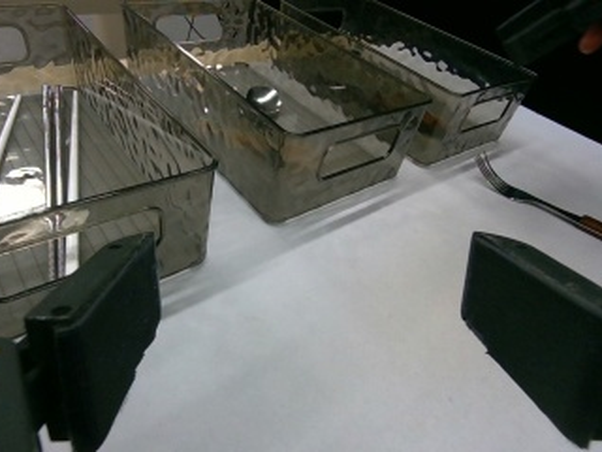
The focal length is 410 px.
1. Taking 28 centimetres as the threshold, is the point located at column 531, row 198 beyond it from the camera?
yep
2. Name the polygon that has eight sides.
An octagon
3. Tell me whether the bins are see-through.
Yes, they are.
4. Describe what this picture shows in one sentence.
A gripper's two dark jaws are held over a white surface with three clear grey plastic bins holding some utensils, and a fork lying off to the right.
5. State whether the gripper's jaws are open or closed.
The jaws are open, with nothing between them.
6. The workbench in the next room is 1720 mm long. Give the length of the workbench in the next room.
1720 mm
